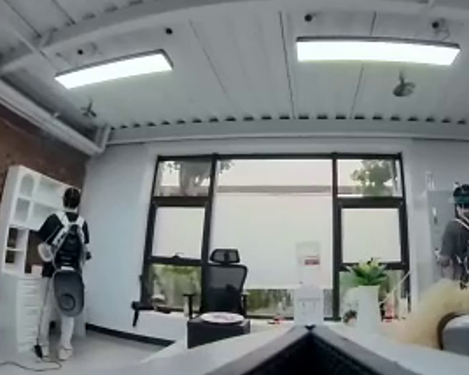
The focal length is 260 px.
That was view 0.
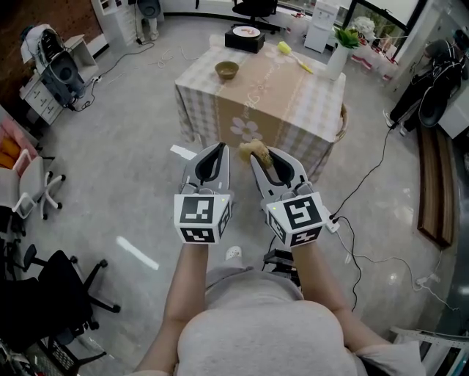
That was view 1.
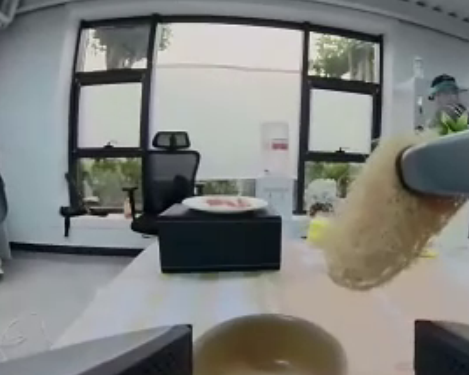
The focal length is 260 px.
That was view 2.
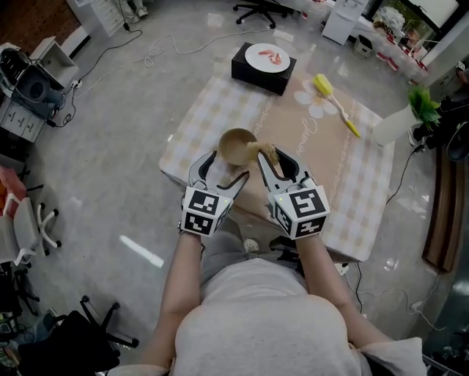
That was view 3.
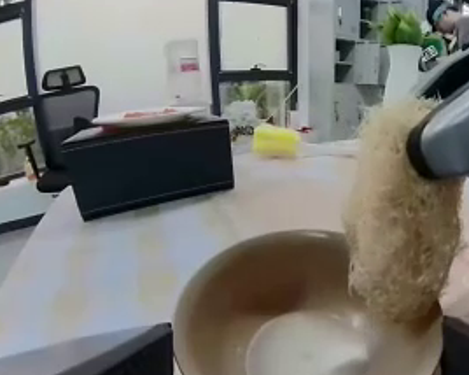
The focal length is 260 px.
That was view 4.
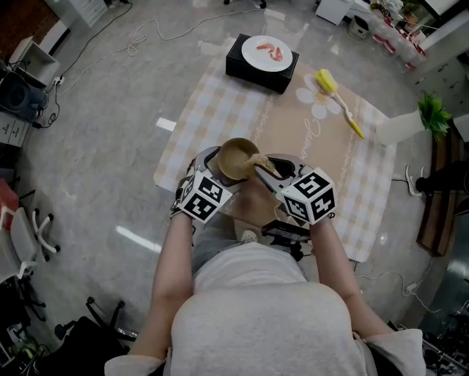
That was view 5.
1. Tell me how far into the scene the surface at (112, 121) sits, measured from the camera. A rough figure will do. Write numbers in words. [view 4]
Thirty-one centimetres
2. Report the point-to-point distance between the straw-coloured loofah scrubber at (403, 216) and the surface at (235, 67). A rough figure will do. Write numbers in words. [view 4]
Two hundred ninety-eight centimetres
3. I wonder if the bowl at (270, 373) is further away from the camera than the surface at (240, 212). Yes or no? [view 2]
No
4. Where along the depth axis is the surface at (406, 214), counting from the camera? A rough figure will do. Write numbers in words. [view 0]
Two hundred ninety-four centimetres
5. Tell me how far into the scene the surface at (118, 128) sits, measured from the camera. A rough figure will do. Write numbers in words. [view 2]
Three hundred three centimetres
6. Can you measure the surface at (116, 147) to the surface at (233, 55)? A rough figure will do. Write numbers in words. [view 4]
Two hundred seventy-six centimetres
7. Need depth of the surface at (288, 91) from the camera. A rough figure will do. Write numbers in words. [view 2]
Two hundred eighty-six centimetres
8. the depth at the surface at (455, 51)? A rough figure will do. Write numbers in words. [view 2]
Two hundred forty-one centimetres
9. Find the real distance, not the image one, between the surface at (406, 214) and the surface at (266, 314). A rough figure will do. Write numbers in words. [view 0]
Two hundred twenty-nine centimetres
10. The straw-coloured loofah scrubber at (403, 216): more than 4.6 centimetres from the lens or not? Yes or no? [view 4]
Yes
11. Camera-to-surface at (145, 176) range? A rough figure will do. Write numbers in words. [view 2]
Two hundred fifty-six centimetres
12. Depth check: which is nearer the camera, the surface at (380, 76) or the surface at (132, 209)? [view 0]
The surface at (380, 76)
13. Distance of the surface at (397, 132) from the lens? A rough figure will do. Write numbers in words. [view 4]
Eight centimetres
